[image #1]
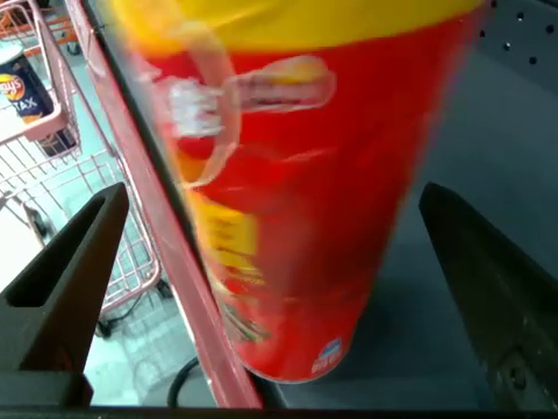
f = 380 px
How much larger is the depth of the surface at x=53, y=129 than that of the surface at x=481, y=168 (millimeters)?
388

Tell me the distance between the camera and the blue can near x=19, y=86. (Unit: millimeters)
639

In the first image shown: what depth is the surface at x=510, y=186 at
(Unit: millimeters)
257

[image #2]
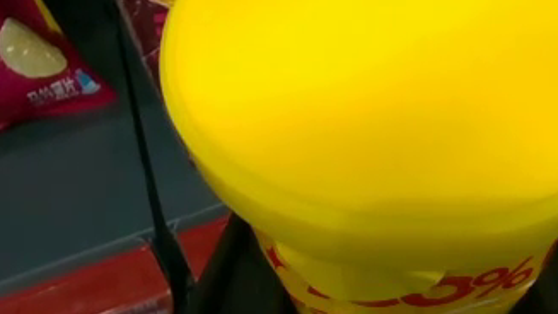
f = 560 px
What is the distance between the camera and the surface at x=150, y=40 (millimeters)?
327

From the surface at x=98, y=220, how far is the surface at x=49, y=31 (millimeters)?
190

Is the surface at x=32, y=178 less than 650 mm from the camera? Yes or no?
yes

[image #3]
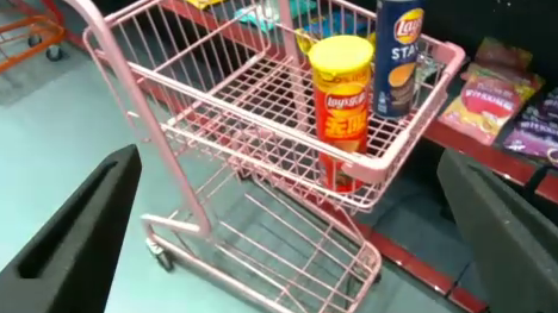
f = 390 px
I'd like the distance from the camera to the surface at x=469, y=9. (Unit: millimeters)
935

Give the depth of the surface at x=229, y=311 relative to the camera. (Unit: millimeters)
1047

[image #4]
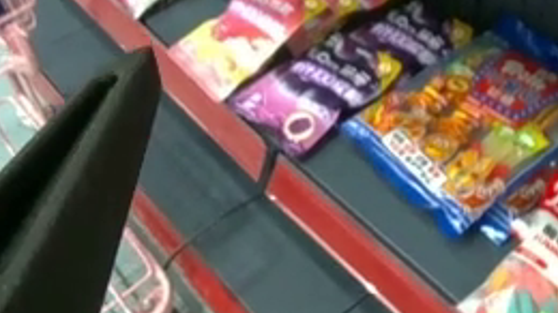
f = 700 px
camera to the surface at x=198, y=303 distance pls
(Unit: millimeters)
1169

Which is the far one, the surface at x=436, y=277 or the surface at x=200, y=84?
surface at x=200, y=84

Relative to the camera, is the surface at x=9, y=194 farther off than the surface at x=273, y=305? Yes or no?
no

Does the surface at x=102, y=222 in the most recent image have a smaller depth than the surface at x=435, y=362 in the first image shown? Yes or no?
yes

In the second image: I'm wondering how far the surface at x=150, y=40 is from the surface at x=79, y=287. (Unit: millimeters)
167

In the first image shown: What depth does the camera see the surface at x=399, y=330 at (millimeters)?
199

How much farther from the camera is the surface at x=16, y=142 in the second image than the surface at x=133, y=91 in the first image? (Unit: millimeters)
144

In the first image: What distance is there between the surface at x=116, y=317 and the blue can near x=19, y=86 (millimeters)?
791

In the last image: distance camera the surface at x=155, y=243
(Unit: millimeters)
1179

